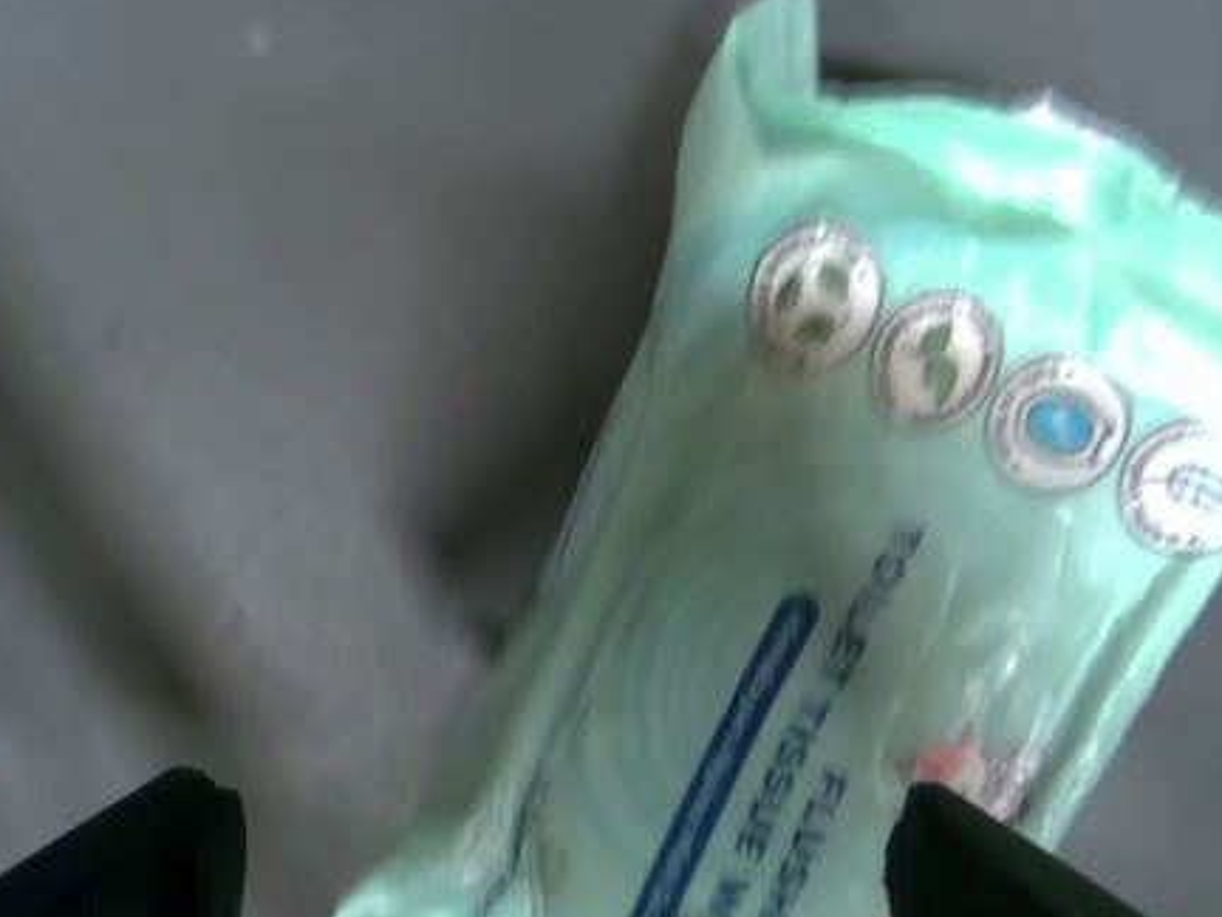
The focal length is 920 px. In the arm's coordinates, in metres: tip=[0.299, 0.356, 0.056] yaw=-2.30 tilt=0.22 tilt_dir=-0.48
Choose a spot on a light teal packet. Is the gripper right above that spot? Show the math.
Light teal packet: pixel (997, 372)
Going straight down, the gripper lands at: (553, 789)
Error right in the picture ≈ 0.044 m
Error up in the picture ≈ 0.046 m
Picture right, in the arm's axes = (cos(yaw), sin(yaw)) = (cos(-2.30), sin(-2.30)) = (-0.666, -0.746)
Picture up, in the arm's axes = (-sin(yaw), cos(yaw)) = (0.746, -0.666)
Move = error right × picture right + error up × picture up = 0.044 × (-0.666, -0.746) + 0.046 × (0.746, -0.666) = (0.005, -0.063) m
New position = tip + move = (0.299, 0.356) + (0.005, -0.063) = (0.304, 0.293) m
Distance to move = √(0.005² + (-0.063)²) = 0.063 m
Lined up (within 0.02 m)? 0.063 ≥ 0.02, so no
